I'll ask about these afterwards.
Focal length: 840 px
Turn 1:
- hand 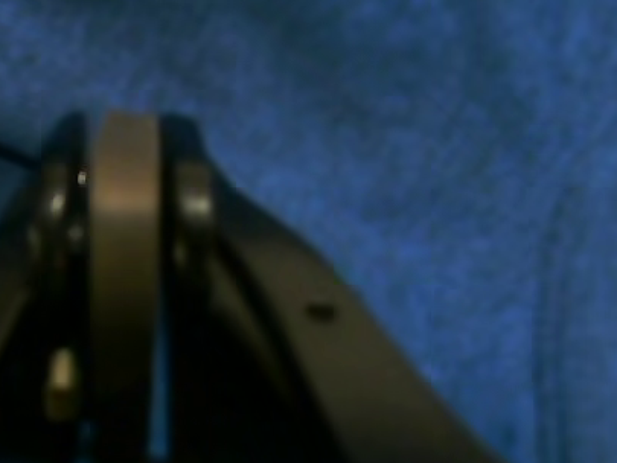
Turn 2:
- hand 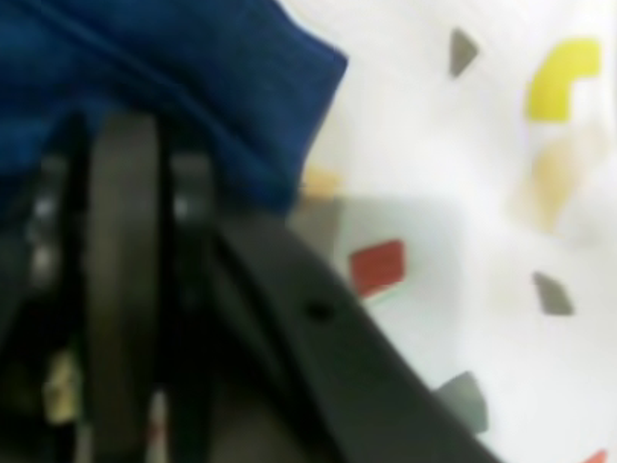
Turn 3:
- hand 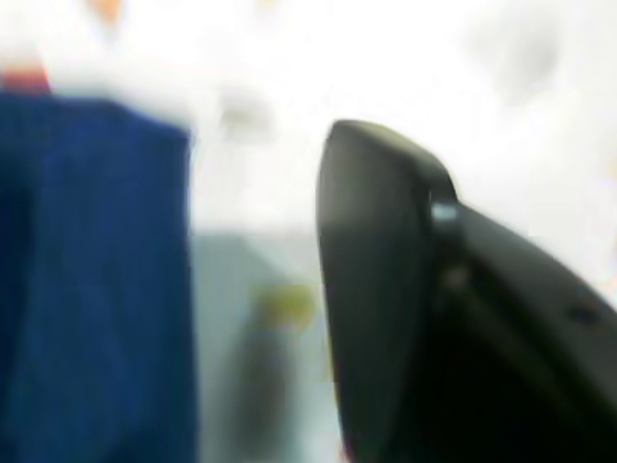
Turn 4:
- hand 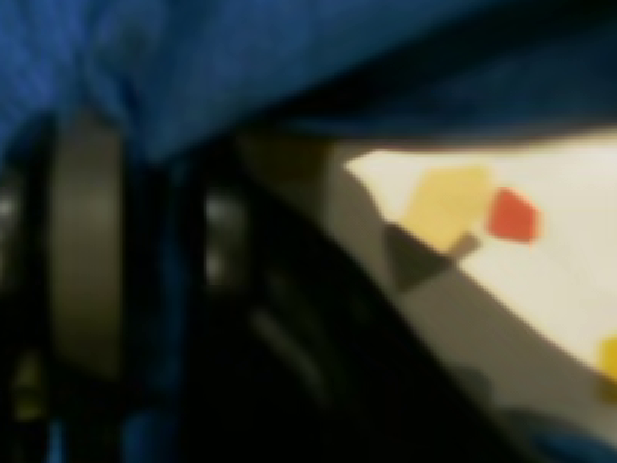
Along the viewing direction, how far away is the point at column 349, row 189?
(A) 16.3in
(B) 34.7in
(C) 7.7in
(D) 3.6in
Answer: D
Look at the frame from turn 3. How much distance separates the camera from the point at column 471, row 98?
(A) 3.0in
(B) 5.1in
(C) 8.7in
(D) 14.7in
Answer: B
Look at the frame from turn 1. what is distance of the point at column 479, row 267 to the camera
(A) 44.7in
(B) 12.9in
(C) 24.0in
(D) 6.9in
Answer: D
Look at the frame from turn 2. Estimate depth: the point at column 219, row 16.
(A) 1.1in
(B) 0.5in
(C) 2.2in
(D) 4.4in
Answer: D
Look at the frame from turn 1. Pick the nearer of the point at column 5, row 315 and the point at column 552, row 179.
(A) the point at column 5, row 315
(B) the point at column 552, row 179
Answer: A
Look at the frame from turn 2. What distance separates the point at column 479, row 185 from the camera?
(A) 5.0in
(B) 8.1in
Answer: A
